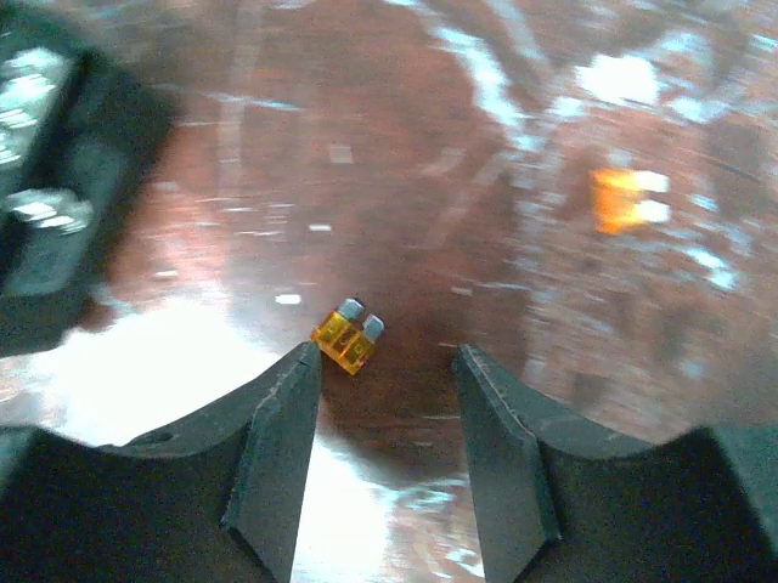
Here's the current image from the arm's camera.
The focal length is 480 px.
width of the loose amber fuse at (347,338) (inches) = 0.7
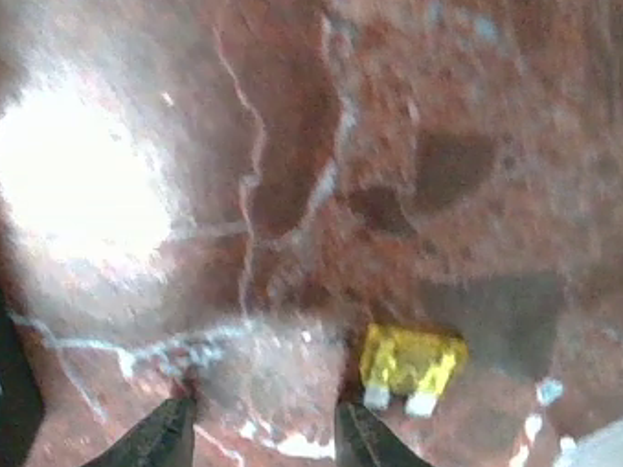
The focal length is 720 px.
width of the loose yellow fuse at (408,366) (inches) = 0.7
